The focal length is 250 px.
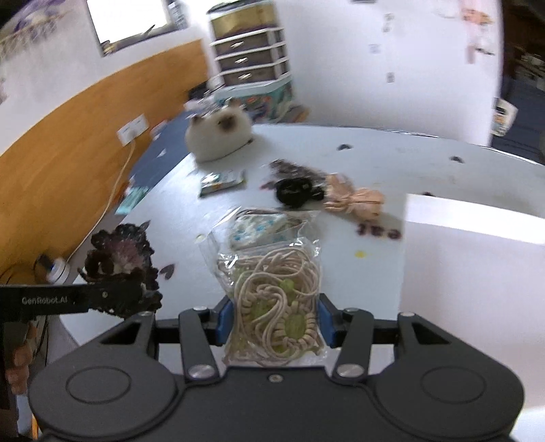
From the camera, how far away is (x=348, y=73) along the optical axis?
3.650ft

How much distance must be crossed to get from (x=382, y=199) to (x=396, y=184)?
0.09 metres

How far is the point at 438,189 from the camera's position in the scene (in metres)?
0.39

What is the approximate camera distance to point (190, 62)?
1.20 meters

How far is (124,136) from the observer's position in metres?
0.98

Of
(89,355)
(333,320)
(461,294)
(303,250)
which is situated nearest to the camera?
(89,355)

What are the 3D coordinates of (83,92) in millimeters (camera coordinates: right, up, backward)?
(-844, 619, -710)

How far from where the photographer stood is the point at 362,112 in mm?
1252

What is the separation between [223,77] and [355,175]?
3.670ft

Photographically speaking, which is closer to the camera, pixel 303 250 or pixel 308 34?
pixel 303 250

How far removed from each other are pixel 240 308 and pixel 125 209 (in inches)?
39.30

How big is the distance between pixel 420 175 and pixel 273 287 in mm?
418

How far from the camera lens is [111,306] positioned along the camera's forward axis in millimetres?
172

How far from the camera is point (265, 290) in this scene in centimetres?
13.3

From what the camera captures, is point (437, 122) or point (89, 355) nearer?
point (89, 355)

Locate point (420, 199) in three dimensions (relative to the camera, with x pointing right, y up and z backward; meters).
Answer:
(0.201, 0.051, -0.315)

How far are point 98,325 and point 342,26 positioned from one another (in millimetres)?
1476

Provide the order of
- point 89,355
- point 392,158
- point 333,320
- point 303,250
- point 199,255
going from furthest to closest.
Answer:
1. point 392,158
2. point 199,255
3. point 303,250
4. point 333,320
5. point 89,355

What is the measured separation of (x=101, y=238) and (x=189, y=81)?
146.4 cm

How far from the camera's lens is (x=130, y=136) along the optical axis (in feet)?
3.29

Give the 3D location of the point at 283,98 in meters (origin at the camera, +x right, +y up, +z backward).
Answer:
(0.026, 0.737, -1.209)

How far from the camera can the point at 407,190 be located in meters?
0.40

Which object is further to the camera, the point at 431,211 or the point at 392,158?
the point at 392,158
